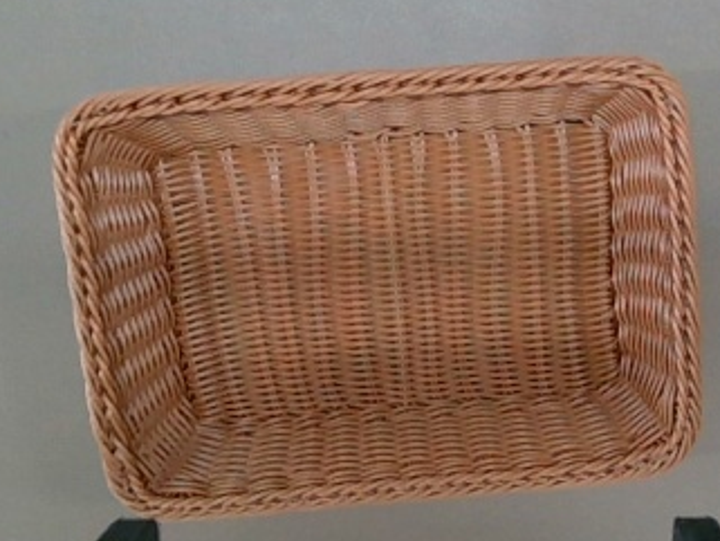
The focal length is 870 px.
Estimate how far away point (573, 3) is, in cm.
52.0
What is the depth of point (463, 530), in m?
0.567
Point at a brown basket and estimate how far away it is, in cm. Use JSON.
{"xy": [364, 288], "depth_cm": 53.6}
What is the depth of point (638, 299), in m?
0.528
